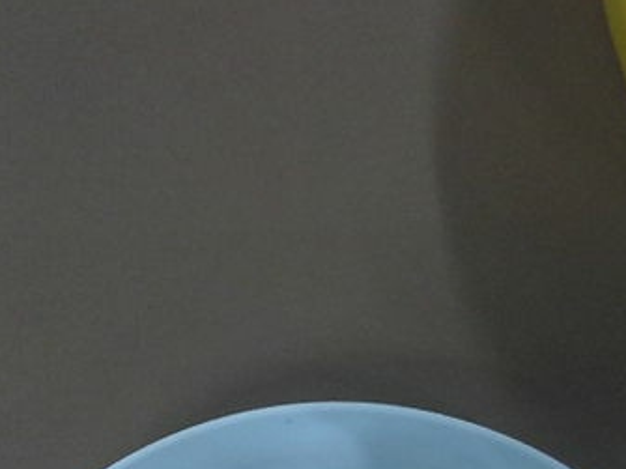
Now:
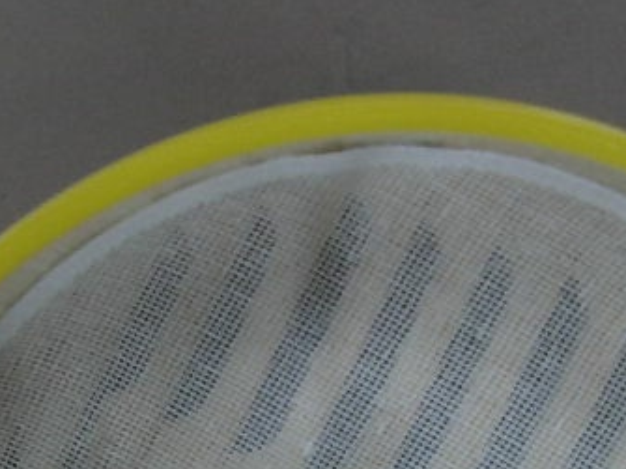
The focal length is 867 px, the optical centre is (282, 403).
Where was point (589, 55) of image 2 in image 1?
out of view
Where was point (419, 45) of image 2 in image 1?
out of view
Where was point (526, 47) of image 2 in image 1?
out of view
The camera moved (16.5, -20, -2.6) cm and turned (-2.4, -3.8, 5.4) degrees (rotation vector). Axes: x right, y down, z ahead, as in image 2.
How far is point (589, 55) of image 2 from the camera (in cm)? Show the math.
Same point in image 1: out of view, so can't triangulate
Depth by eye ≈ 19.6 cm
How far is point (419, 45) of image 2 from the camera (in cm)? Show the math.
Same point in image 1: out of view, so can't triangulate
Depth by eye ≈ 19.8 cm
